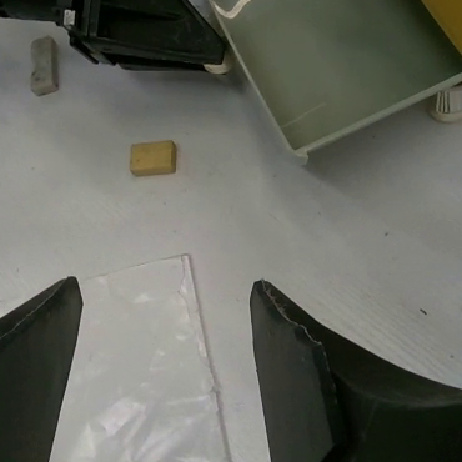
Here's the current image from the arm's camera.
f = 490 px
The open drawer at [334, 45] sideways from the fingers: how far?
110 mm right
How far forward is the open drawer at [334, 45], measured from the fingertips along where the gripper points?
about 244 mm
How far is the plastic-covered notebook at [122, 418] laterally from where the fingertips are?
33 mm left
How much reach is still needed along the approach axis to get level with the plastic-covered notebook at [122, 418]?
about 24 mm
